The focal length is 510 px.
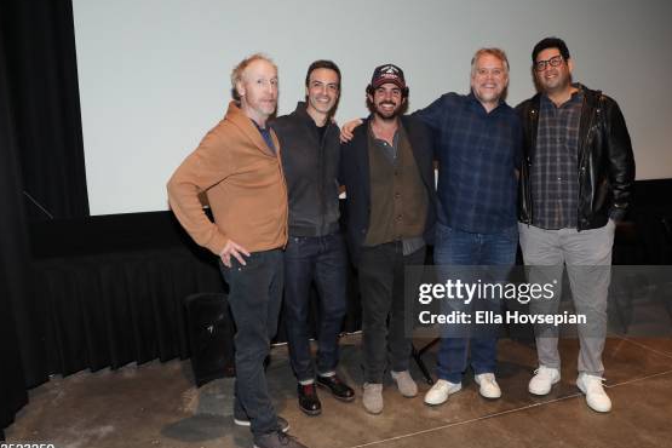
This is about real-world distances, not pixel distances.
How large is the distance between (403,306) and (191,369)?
58.9 inches

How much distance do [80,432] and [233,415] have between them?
0.76 meters

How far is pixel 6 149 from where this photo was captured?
2819mm

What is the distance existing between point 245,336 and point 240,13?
2.09 meters

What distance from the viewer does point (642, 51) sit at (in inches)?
171

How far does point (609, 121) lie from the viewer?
8.38 ft

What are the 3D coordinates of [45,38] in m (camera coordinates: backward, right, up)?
(-2.94, -1.67, 1.07)

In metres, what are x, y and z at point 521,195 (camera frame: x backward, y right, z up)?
(-2.73, 0.99, 0.15)

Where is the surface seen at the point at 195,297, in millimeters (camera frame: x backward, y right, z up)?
(-2991, -816, -425)

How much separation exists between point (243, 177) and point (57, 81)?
1.66 m

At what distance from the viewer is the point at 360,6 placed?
11.4 feet

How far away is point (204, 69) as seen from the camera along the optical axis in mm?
3244

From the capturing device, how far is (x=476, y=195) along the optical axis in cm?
255

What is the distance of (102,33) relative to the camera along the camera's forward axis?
3.04 meters

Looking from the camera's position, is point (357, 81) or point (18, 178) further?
point (357, 81)

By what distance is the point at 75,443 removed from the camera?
2511mm

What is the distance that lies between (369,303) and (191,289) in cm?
131

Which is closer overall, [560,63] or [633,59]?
[560,63]

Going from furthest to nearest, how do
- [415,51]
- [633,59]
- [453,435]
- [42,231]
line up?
[633,59], [415,51], [42,231], [453,435]

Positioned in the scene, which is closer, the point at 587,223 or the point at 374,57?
the point at 587,223

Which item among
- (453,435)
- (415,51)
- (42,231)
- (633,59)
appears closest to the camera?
(453,435)

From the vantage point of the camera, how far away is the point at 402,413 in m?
2.70

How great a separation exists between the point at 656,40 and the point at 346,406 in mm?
4048
